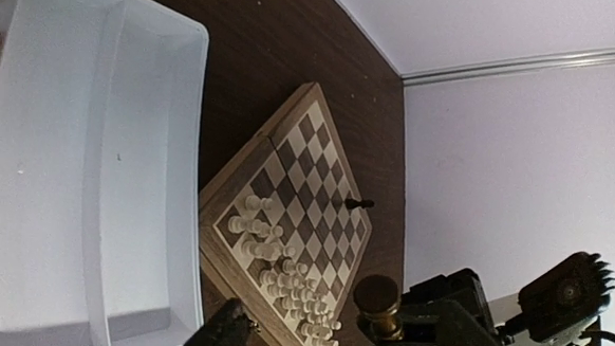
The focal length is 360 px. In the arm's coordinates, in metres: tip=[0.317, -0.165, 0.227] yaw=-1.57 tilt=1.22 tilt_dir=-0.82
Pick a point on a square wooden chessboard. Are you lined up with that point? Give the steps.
Square wooden chessboard: pixel (293, 163)
Where the gripper would land if it went straight down: (62, 246)
Offset right in the picture ≈ 0.252 m
Offset up in the picture ≈ 0.103 m
Picture right, in the arm's axes = (cos(yaw), sin(yaw)) = (cos(-1.57), sin(-1.57)) = (0.001, -1.000)
Picture up, in the arm's axes = (-sin(yaw), cos(yaw)) = (1.000, 0.001)
Move = offset right × picture right + offset up × picture up = 0.252 × (0.001, -1.000) + 0.103 × (1.000, 0.001) = (0.103, -0.252) m
New position = tip + move = (0.317, -0.165) + (0.103, -0.252) = (0.420, -0.417) m
Distance to move = √(0.103² + (-0.252)²) = 0.272 m
Lined up (within 0.02 m)? 0.272 ≥ 0.02, so no
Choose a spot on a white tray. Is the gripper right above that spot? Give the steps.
White tray: pixel (98, 68)
Where the gripper would land if it went straight down: (62, 246)
Offset right in the picture ≈ 0.008 m
Offset up in the picture ≈ 0.133 m
Picture right, in the arm's axes = (cos(yaw), sin(yaw)) = (cos(-1.57), sin(-1.57)) = (0.001, -1.000)
Picture up, in the arm's axes = (-sin(yaw), cos(yaw)) = (1.000, 0.001)
Move = offset right × picture right + offset up × picture up = 0.008 × (0.001, -1.000) + 0.133 × (1.000, 0.001) = (0.133, -0.008) m
New position = tip + move = (0.317, -0.165) + (0.133, -0.008) = (0.450, -0.173) m
Distance to move = √(0.133² + (-0.008)²) = 0.133 m
Lined up (within 0.02 m)? 0.133 ≥ 0.02, so no
